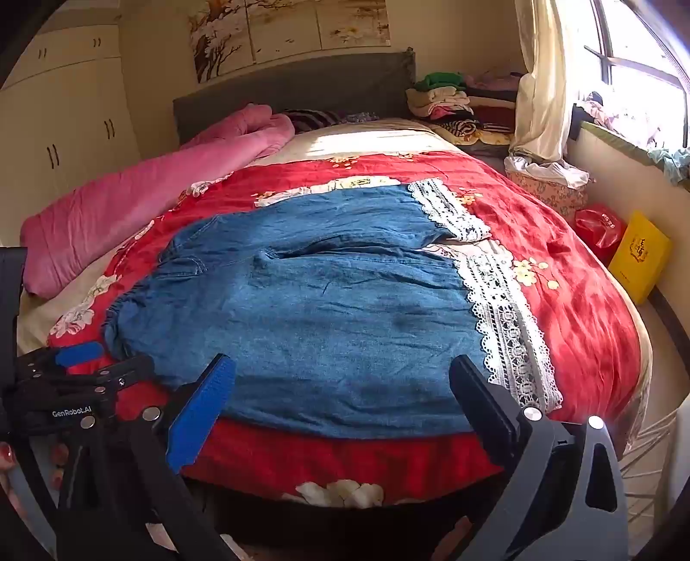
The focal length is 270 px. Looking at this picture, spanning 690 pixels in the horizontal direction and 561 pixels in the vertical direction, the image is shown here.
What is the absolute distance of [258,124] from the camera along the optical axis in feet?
4.344

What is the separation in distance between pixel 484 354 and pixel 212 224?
41.5cm

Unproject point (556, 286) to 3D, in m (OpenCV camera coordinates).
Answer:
(0.250, 0.002, 0.235)

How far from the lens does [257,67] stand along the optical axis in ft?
5.411

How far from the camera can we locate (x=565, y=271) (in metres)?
0.252

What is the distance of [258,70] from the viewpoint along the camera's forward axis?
1.612 metres

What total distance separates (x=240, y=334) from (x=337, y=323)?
0.094 metres

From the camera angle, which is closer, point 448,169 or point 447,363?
point 447,363

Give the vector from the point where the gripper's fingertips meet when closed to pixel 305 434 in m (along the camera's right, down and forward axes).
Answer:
(-0.029, 0.080, 0.051)

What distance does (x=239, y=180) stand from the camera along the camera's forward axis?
0.676 metres

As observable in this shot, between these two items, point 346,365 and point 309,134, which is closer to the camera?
point 346,365

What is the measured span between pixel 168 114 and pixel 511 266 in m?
2.997

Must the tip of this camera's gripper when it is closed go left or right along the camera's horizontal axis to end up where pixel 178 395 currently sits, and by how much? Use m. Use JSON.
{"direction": "left", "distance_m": 0.059}

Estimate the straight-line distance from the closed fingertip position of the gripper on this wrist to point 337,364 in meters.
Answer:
0.086

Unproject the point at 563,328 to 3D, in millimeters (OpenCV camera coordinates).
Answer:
(223, 44, 195)

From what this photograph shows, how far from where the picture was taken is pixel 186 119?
5.786 ft

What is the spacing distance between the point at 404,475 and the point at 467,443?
5.5 centimetres

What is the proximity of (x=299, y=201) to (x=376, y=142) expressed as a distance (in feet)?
2.251

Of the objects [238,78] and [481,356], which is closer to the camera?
[481,356]

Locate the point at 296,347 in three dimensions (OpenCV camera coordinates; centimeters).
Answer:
(-4.0, 5.5, 22.5)

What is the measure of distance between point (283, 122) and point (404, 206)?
1.418 meters

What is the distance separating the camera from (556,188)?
3.179 feet

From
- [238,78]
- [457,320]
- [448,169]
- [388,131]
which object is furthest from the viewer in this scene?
[238,78]

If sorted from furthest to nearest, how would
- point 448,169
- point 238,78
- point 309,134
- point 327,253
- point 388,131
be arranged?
1. point 238,78
2. point 309,134
3. point 388,131
4. point 448,169
5. point 327,253

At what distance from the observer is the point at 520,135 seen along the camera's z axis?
1202mm

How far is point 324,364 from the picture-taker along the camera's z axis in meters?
0.211

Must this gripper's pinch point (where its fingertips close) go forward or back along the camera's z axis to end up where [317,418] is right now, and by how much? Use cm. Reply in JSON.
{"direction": "forward", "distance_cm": 5.2}
